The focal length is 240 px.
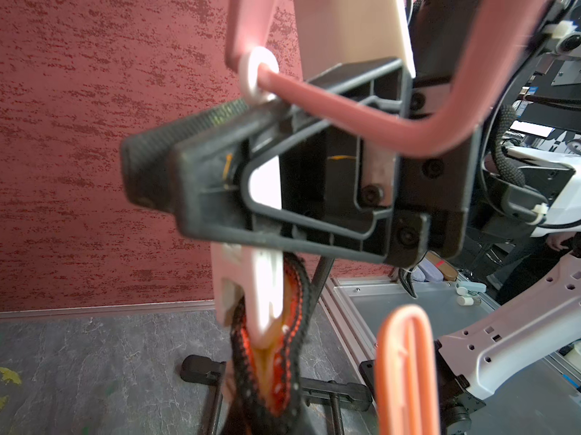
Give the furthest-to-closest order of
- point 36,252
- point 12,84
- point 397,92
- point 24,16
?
point 36,252 > point 12,84 > point 24,16 > point 397,92

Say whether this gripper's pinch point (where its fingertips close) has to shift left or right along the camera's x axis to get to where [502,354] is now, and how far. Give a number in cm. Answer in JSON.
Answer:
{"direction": "right", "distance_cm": 26.3}

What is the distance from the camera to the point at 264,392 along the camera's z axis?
63 millimetres

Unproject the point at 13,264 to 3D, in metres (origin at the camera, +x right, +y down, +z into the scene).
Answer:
(-0.485, 0.078, 0.379)

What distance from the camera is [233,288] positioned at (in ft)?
0.25

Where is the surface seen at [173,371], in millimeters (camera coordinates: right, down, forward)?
(-191, 234, 380)

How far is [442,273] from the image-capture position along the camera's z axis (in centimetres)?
83.1

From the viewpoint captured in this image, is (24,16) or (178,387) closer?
(24,16)

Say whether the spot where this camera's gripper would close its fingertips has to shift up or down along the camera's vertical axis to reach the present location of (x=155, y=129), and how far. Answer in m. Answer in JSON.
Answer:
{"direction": "up", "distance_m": 0.070}

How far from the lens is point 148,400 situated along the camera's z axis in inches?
13.33

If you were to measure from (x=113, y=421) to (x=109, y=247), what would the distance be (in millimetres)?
258

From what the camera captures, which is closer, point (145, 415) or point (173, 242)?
point (145, 415)

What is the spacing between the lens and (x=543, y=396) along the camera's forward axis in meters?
0.56

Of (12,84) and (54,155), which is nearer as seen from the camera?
(12,84)

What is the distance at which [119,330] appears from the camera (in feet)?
1.32

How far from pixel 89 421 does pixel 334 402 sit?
352mm

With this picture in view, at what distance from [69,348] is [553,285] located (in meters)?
0.67

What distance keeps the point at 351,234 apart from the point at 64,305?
625mm

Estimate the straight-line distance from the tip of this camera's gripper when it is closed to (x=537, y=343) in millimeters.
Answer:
371

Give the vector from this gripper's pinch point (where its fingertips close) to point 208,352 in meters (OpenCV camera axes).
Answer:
(-0.137, 0.174, 0.327)

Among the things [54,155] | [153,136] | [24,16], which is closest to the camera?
[153,136]

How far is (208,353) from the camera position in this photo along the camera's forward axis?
0.42 metres

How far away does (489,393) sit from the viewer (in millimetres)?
331

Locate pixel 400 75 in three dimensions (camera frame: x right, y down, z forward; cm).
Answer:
(3.2, -4.0, 7.7)

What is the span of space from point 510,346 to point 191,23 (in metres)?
0.56

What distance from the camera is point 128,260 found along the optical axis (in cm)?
45.0

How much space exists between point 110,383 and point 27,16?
0.47m
